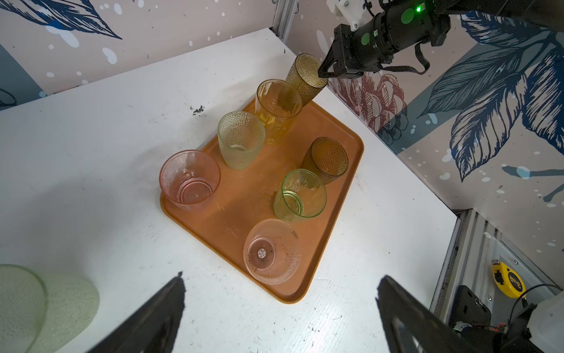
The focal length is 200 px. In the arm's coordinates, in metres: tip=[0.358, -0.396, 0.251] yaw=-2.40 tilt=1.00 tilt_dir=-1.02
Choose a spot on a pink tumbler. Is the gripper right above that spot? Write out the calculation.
Pink tumbler: at (189, 180)
Going straight down, the gripper lands at: (232, 290)
Gap right in the picture ~ -0.087 m
Gap up in the picture ~ 0.146 m
Picture right, in the arm's axes = (cos(yaw), sin(yaw)) = (cos(-2.40), sin(-2.40)) = (-0.737, -0.675)
Picture up, in the arm's axes = (-sin(yaw), cos(yaw)) = (0.675, -0.737)
Move = gap right * picture right + gap up * picture up = -0.087 * (-0.737, -0.675) + 0.146 * (0.675, -0.737) = (0.163, -0.049) m
Goal = tip + move = (0.358, -0.396) + (0.163, -0.049) = (0.521, -0.445) m
Distance to move = sqrt(0.163**2 + (-0.049)**2) = 0.170 m
Lined up (within 0.02 m)? 0.170 >= 0.02, so no
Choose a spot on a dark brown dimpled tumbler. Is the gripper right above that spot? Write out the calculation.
Dark brown dimpled tumbler: at (328, 159)
Going straight down, the gripper lands at: (232, 290)
Gap right in the picture ~ 0.131 m
Gap up in the picture ~ 0.178 m
Picture right, in the arm's axes = (cos(yaw), sin(yaw)) = (cos(-2.40), sin(-2.40)) = (-0.737, -0.675)
Picture up, in the arm's axes = (-sin(yaw), cos(yaw)) = (0.675, -0.737)
Move = gap right * picture right + gap up * picture up = 0.131 * (-0.737, -0.675) + 0.178 * (0.675, -0.737) = (0.024, -0.220) m
Goal = tip + move = (0.358, -0.396) + (0.024, -0.220) = (0.382, -0.616) m
Distance to move = sqrt(0.024**2 + (-0.220)**2) = 0.221 m
Lined up (within 0.02 m)? 0.221 >= 0.02, so no
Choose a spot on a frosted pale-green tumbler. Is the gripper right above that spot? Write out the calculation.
Frosted pale-green tumbler: at (45, 305)
Going straight down, the gripper lands at: (232, 290)
Gap right in the picture ~ -0.151 m
Gap up in the picture ~ -0.009 m
Picture right, in the arm's axes = (cos(yaw), sin(yaw)) = (cos(-2.40), sin(-2.40)) = (-0.737, -0.675)
Picture up, in the arm's axes = (-sin(yaw), cos(yaw)) = (0.675, -0.737)
Move = gap right * picture right + gap up * picture up = -0.151 * (-0.737, -0.675) + (-0.009) * (0.675, -0.737) = (0.105, 0.109) m
Goal = tip + move = (0.358, -0.396) + (0.105, 0.109) = (0.463, -0.287) m
Distance to move = sqrt(0.105**2 + 0.109**2) = 0.151 m
Lined up (within 0.02 m)? 0.151 >= 0.02, so no
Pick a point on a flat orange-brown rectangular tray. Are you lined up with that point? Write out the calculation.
Flat orange-brown rectangular tray: at (241, 198)
Going straight down, the gripper lands at: (232, 290)
Gap right in the picture ~ -0.001 m
Gap up in the picture ~ 0.129 m
Picture right, in the arm's axes = (cos(yaw), sin(yaw)) = (cos(-2.40), sin(-2.40)) = (-0.737, -0.675)
Picture up, in the arm's axes = (-sin(yaw), cos(yaw)) = (0.675, -0.737)
Move = gap right * picture right + gap up * picture up = -0.001 * (-0.737, -0.675) + 0.129 * (0.675, -0.737) = (0.088, -0.094) m
Goal = tip + move = (0.358, -0.396) + (0.088, -0.094) = (0.446, -0.490) m
Distance to move = sqrt(0.088**2 + (-0.094)**2) = 0.129 m
Lined up (within 0.02 m)? 0.129 >= 0.02, so no
